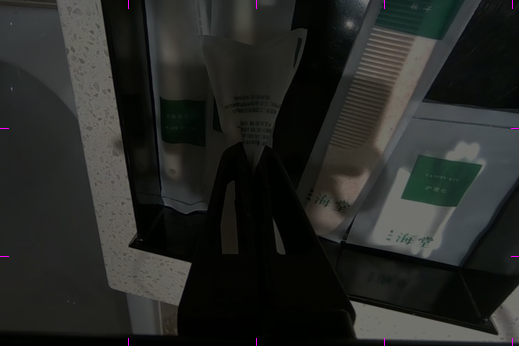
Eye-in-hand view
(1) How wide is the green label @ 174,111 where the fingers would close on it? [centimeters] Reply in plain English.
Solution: To fit around the green label @ 174,111, the fingers should spread 2.7 cm.
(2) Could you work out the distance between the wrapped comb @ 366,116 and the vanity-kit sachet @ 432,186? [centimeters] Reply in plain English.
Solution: Straight-line distance, the wrapped comb @ 366,116 to the vanity-kit sachet @ 432,186: 5.3 cm.
